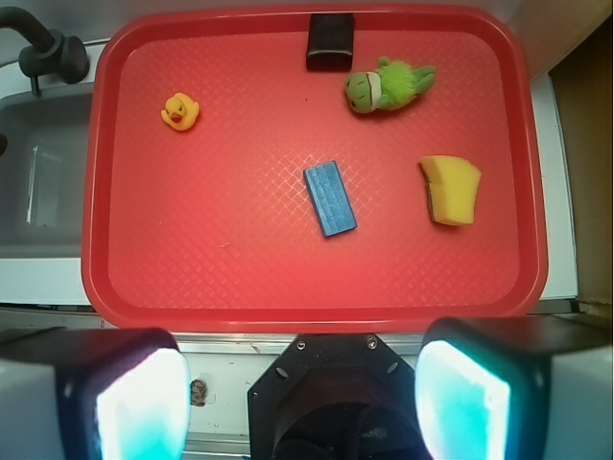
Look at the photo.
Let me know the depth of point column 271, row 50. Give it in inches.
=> 11.9
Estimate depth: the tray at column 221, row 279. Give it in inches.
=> 11.2
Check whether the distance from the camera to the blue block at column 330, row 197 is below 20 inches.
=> yes
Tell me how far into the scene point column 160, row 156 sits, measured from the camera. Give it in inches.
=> 11.6
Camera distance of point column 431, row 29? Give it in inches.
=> 11.6
